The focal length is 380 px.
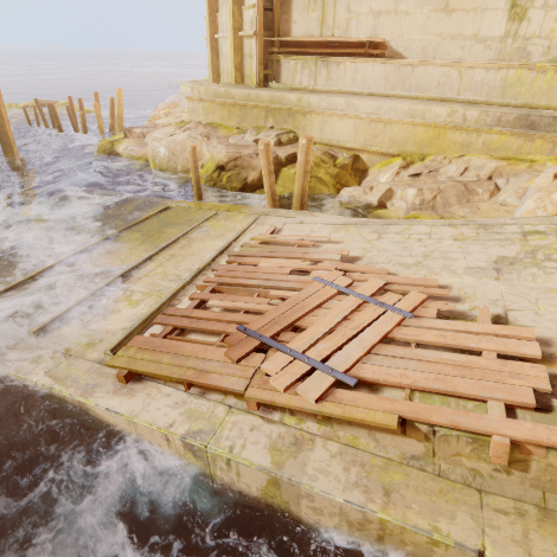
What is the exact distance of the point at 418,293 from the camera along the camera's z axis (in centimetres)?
560

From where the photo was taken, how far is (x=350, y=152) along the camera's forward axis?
1277cm

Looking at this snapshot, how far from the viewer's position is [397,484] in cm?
386

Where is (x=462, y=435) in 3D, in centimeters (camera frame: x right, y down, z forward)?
(179, 151, 377)

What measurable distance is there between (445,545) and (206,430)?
8.36ft

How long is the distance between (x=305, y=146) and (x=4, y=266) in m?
7.56

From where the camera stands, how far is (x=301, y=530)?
4.29 meters

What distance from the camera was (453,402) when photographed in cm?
407

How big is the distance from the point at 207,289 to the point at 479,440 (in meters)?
4.70

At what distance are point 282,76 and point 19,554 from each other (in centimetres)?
1559

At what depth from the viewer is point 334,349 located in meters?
4.79

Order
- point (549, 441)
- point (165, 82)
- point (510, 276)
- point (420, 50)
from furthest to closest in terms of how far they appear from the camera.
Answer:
point (165, 82) → point (420, 50) → point (510, 276) → point (549, 441)

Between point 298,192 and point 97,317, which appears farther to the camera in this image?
point 298,192

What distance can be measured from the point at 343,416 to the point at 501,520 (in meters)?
1.61

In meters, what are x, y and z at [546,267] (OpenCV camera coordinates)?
(4.42, -0.21, 6.17)

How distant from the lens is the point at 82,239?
9408mm

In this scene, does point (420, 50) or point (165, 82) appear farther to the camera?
point (165, 82)

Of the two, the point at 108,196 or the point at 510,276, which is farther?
the point at 108,196

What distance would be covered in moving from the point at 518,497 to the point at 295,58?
1503cm

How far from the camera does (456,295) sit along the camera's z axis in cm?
591

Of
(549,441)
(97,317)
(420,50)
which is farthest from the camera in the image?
(420,50)

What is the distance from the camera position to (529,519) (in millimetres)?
3544

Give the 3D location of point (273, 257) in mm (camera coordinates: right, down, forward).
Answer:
(-101, -448, 7667)
